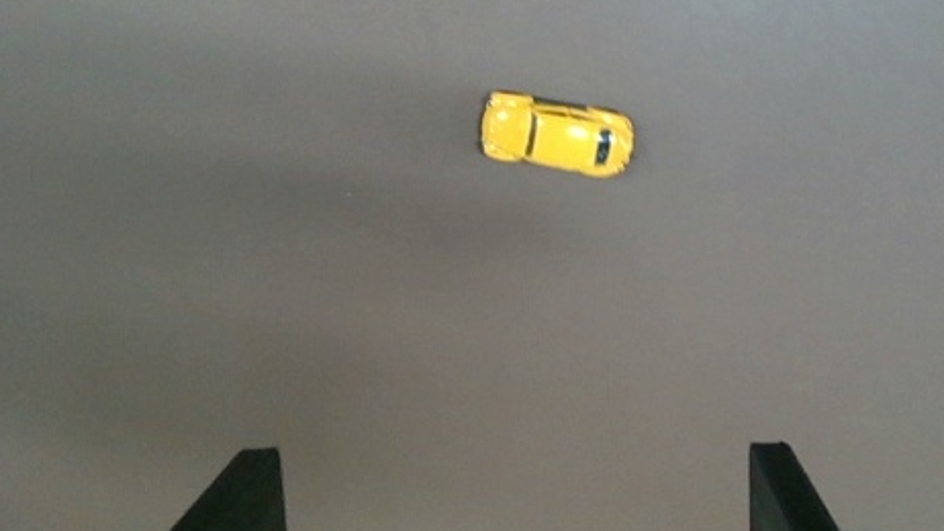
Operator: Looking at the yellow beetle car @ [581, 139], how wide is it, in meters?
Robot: About 0.045 meters, judging by the image.
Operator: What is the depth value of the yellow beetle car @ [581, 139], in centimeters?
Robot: Close to 53.1 centimeters.
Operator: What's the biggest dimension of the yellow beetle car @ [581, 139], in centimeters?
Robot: It's 10.3 centimeters long.
